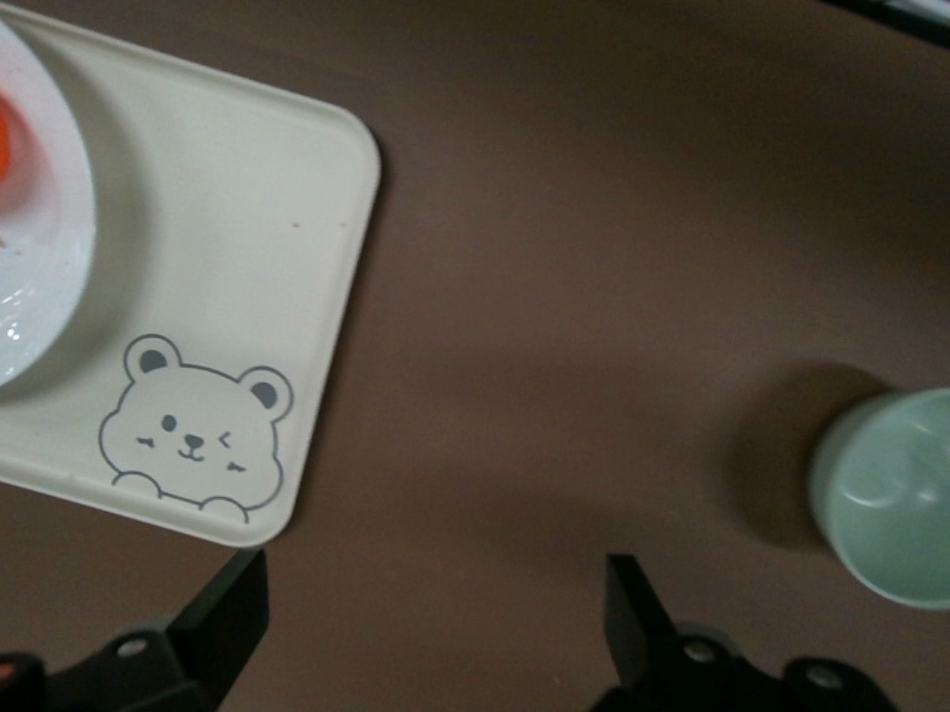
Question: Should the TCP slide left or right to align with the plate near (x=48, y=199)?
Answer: left

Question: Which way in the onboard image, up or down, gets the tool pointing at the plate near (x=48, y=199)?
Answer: up

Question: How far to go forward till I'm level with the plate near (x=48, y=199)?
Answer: 182 mm

